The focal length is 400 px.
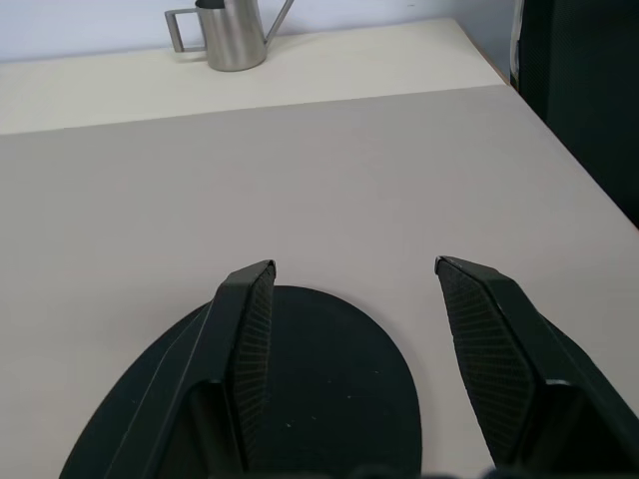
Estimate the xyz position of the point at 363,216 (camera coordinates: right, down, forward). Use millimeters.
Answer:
(38, -18, 301)

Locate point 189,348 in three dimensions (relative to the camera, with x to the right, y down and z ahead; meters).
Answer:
(-0.022, 0.019, 0.069)

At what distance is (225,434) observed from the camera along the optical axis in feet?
0.210

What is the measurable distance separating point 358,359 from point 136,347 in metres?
0.131

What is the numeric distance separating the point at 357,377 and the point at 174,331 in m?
0.112

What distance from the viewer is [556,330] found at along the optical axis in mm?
68

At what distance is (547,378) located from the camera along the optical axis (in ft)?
0.194

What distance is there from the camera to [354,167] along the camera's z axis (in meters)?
0.347

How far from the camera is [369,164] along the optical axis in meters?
0.349

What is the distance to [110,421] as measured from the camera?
0.662ft

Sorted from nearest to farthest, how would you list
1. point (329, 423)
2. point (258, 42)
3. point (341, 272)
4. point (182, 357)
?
point (182, 357)
point (329, 423)
point (341, 272)
point (258, 42)

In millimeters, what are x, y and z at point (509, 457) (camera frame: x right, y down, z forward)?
(34, 38, 68)

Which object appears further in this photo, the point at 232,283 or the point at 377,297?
the point at 377,297

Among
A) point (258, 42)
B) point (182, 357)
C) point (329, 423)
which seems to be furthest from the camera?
point (258, 42)

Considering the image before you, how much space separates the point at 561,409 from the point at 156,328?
0.227 meters

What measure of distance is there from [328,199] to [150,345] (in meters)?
0.169

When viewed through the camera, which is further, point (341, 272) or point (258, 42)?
point (258, 42)

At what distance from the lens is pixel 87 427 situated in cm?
20.2

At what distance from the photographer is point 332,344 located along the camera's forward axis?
220 millimetres

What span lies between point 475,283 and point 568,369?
2.3 cm

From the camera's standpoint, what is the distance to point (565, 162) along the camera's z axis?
33.5 centimetres

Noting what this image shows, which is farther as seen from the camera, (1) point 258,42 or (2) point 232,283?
(1) point 258,42
